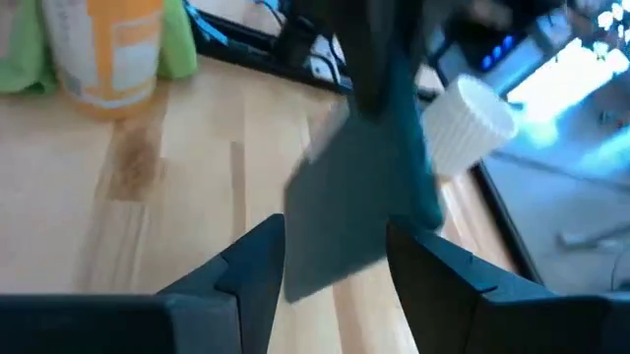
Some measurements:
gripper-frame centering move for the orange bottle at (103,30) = left 18 cm, then up 8 cm
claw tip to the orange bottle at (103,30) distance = 26 cm
